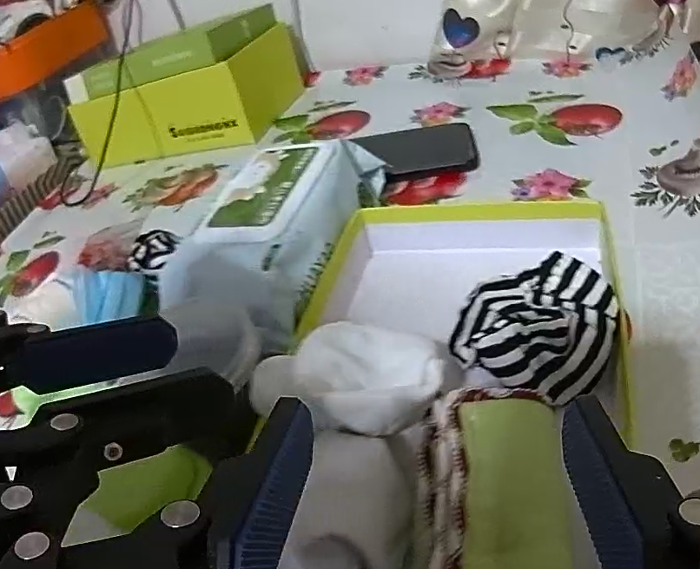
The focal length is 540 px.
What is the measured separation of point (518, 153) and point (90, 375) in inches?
14.09

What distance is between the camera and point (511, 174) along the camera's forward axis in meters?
0.39

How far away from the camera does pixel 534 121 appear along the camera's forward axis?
0.44 meters

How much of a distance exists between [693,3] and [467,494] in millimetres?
507

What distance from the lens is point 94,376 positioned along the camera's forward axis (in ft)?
0.53

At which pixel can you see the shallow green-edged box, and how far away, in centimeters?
(479,228), 31.3 centimeters

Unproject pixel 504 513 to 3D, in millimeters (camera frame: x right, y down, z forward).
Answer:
(50, 79, 166)

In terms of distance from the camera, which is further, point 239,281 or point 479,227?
point 479,227

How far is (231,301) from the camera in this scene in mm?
255

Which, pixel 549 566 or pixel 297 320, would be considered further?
pixel 297 320

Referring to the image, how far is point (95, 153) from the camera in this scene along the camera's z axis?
0.63m

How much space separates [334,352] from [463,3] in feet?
1.51

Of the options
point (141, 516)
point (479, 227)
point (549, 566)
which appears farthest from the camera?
point (479, 227)

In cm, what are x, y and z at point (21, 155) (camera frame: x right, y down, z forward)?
(-47.5, -17.4, 64.1)

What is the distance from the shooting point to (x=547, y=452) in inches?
7.18

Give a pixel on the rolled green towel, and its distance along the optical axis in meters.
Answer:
(514, 535), 0.160 meters

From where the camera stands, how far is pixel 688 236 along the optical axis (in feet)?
0.90

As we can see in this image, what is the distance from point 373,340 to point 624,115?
341 mm

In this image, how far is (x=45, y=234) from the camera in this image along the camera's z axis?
54.0 cm
